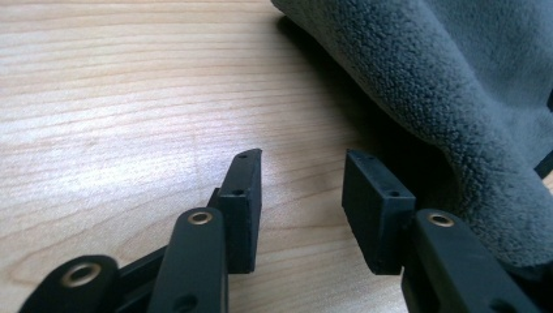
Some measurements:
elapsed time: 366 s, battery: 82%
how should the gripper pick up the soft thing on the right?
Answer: pinch a fold and lift gently
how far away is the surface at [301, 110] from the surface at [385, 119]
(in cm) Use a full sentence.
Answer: A straight line from the surface at [385, 119] to the surface at [301, 110] would be 6 centimetres long.
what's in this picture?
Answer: a black two-fingered gripper is open over a light wooden surface, with a fuzzy grey-blue cloth off to the right.
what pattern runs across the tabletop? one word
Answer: woodgrain
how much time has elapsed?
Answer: 366 seconds
